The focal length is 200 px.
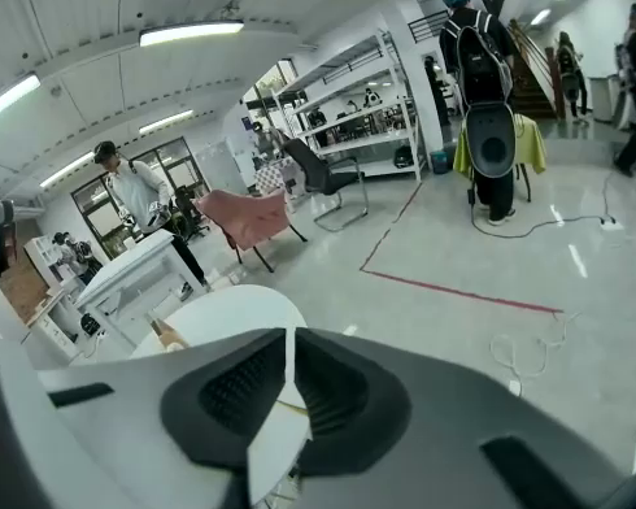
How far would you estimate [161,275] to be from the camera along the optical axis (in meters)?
0.913

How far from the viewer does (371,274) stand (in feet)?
4.191

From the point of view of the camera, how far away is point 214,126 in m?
3.981

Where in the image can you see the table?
(221, 310)

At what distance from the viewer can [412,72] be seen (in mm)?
1707

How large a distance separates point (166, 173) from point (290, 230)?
13.348 feet

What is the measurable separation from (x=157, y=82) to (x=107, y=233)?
3.739 metres

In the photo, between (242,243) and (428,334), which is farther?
(242,243)

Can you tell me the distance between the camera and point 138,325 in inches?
58.03

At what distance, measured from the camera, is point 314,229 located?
81.55 inches

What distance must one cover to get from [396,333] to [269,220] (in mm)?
1220

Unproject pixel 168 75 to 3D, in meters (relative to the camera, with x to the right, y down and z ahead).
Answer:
(-2.115, -2.587, 1.626)

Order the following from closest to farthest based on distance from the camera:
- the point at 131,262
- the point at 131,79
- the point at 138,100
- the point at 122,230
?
the point at 131,262 → the point at 131,79 → the point at 138,100 → the point at 122,230

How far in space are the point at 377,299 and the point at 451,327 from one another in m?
0.408

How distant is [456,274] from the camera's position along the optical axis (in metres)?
1.022

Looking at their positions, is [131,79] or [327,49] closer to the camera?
[131,79]

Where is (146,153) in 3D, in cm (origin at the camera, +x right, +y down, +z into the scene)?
(-403.7, -232.5, 317.5)

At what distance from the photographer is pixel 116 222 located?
317.4 centimetres
